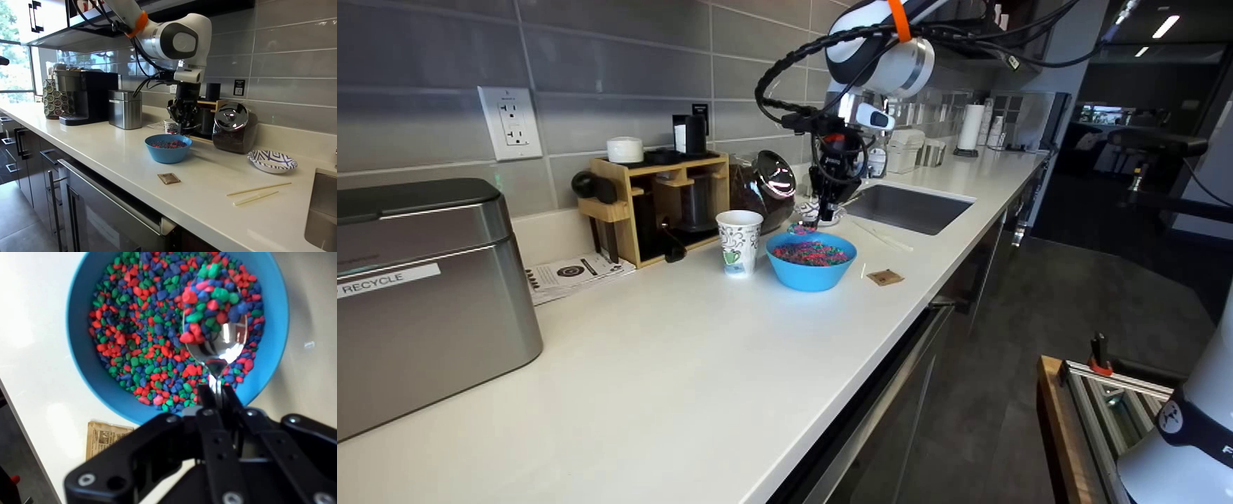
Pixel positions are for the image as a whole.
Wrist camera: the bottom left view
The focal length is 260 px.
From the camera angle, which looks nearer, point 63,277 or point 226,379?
point 226,379

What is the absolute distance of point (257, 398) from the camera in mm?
280

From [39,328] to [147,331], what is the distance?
0.384 feet

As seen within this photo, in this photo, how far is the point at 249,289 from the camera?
21.5cm

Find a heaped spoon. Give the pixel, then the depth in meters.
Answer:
[220,350], 0.168 meters

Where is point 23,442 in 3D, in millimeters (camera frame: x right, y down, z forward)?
(-710, 318, 1259)

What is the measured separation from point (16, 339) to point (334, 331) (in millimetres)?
328

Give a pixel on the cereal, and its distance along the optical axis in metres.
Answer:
(151, 343), 0.237 metres

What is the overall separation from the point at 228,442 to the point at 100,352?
161 mm

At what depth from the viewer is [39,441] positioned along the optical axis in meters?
0.293

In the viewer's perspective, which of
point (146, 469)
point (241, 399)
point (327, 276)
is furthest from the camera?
point (327, 276)

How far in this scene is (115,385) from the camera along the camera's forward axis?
232 millimetres

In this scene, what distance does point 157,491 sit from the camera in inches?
4.42

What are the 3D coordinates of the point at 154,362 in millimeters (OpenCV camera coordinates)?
(-13, -14, 235)

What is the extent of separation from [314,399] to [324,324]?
80 mm

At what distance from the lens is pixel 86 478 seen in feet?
0.275

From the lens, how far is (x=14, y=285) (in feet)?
0.843

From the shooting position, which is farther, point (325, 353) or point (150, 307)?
point (325, 353)

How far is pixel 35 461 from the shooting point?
1257 millimetres
